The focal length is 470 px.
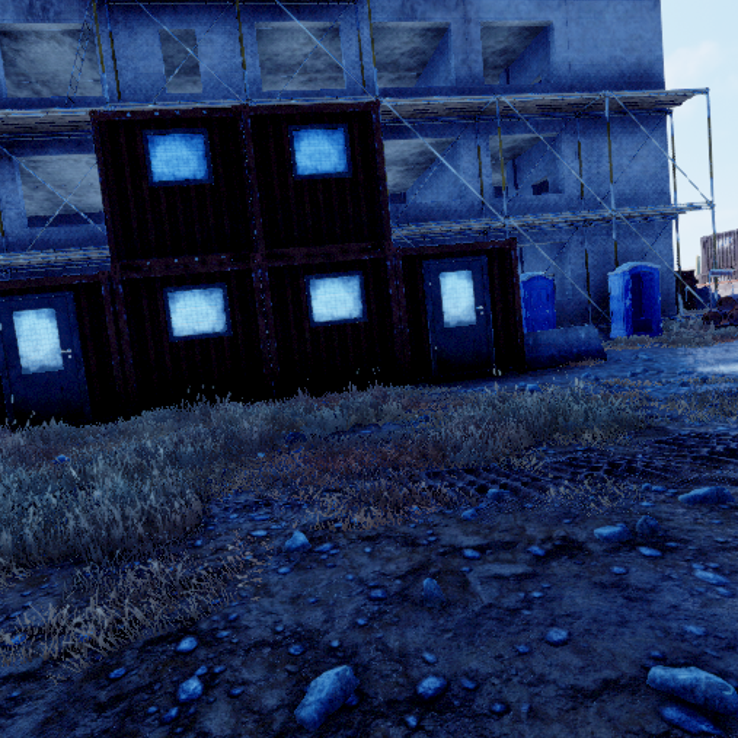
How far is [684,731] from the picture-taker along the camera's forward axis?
1310 millimetres

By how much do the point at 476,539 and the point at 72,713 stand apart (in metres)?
1.88

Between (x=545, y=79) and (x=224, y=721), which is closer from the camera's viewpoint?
(x=224, y=721)

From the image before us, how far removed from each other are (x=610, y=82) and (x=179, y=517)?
2204 cm

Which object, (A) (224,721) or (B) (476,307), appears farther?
(B) (476,307)

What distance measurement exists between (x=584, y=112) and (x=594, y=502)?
19414 mm

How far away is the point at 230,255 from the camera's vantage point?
317 inches

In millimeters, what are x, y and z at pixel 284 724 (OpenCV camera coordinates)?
(-262, 1083, 1403)

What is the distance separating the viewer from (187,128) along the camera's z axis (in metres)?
7.77

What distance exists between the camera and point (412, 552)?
2423 millimetres

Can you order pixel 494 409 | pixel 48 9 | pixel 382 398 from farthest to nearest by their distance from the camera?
pixel 48 9
pixel 382 398
pixel 494 409

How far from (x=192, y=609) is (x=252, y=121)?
26.7 feet

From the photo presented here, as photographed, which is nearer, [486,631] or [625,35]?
[486,631]

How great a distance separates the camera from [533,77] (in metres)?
19.9

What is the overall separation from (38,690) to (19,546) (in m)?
1.48

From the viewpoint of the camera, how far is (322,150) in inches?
326

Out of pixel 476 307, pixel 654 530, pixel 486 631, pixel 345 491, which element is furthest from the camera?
pixel 476 307

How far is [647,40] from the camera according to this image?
1857 centimetres

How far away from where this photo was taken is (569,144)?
18132 mm

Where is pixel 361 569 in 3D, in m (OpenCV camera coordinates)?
(-0.04, 0.99, 2.29)

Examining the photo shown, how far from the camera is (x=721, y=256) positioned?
110ft

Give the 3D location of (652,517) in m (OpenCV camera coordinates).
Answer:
(1.51, 0.80, 2.61)

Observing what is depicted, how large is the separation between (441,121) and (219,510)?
1702 cm
